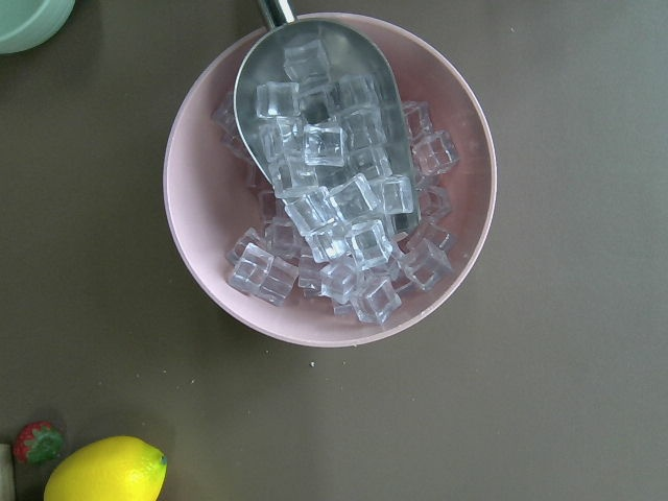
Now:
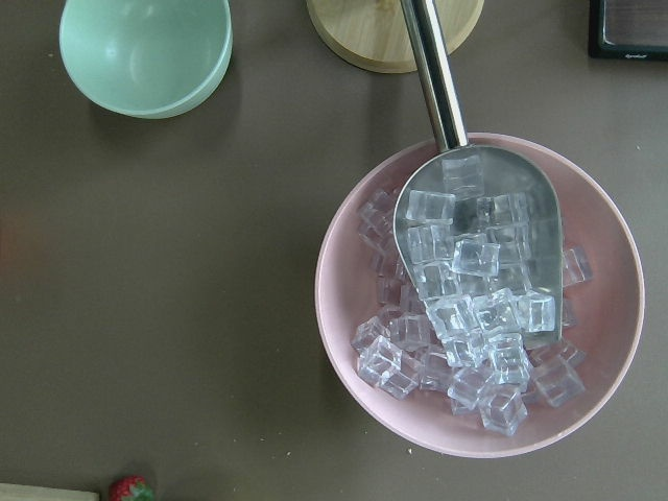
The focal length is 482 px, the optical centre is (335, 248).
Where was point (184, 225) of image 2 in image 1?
[59, 165]
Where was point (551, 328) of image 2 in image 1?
[410, 209]
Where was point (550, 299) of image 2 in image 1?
[403, 179]
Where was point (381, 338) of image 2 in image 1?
[250, 245]
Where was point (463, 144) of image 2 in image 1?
[290, 20]
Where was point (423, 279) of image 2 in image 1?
[278, 176]
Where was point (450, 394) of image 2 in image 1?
[324, 292]
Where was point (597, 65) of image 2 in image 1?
out of view
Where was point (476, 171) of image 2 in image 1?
[318, 56]
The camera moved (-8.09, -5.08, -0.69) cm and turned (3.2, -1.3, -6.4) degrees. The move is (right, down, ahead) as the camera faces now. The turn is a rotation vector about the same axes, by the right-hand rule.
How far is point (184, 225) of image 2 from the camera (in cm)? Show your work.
In image 1: (59, 165)
Lens distortion: small
With the camera's turn undone = (59, 165) rotated by (-3.2, 1.3, 6.4) degrees = (85, 164)
Parallax in x = 85 − 184 = -99 px
Pixels from centre = 85 − 335 = -250 px
Depth = (focal length × move right − pixels from centre × move ahead) / parallax = (482 × (-8.09) − (-250) × (-0.69)) / (-99) = (-3899.38 − 172.5) / (-99) = -4071.88 / (-99) = 41.1 cm
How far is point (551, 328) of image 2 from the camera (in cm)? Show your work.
In image 1: (410, 209)
Lens distortion: small
With the camera's turn undone = (410, 209) rotated by (-3.2, 1.3, 6.4) degrees = (423, 245)
Parallax in x = 423 − 551 = -128 px
Pixels from centre = 423 − 335 = 88 px
Depth = (focal length × move right − pixels from centre × move ahead) / parallax = (482 × (-8.09) − 88 × (-0.69)) / (-128) = (-3899.38 − (-60.72)) / (-128) = -3838.66 / (-128) = 30.0 cm
